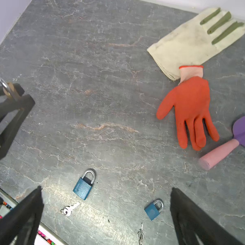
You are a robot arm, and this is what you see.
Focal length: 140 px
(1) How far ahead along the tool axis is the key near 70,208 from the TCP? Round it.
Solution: approximately 0.15 meters
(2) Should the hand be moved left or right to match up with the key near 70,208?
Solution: left
